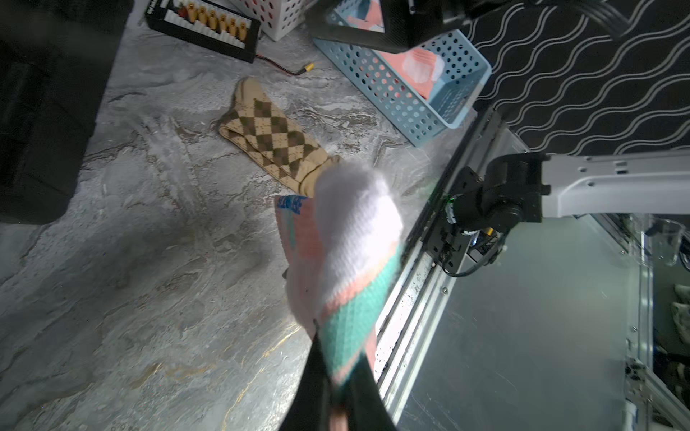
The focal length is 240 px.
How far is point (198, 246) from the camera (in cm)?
28.9
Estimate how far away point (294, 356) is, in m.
0.29
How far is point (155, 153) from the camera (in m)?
0.30
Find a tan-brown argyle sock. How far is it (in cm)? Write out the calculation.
Location: (269, 137)
Endpoints: (257, 163), (292, 120)
Span in the image = √((292 − 257)² + (163 − 120)²) = 55 px
Physical span ≈ 8.2 cm
Depth = focal length × physical span / span in the image = 240 × 8.2 / 55 = 35.8 cm
